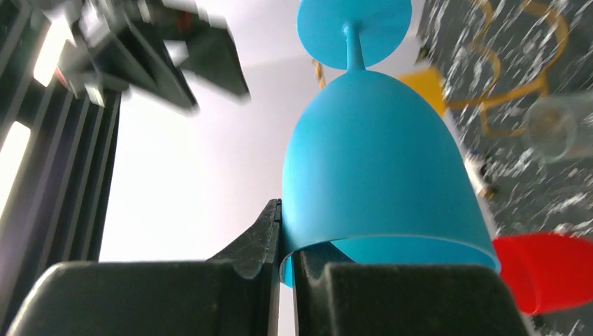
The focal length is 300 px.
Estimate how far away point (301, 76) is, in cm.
93.7
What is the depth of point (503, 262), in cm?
36.7
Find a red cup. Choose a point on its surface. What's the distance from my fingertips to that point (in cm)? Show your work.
Where the fingertips would meet: pixel (286, 207), depth ≈ 14.9 cm
Red cup: pixel (546, 259), depth ≈ 30.0 cm
Ahead = object depth − fingertip depth = 30.0 − 14.9 = 15.1 cm
Right of the fingertips ≈ 26.0 cm
Down from the fingertips ≈ 7.1 cm
Distance = √(ahead² + right² + down²) = √(15.1² + 26.0² + 7.1²) = 30.9 cm
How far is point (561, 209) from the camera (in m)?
0.465
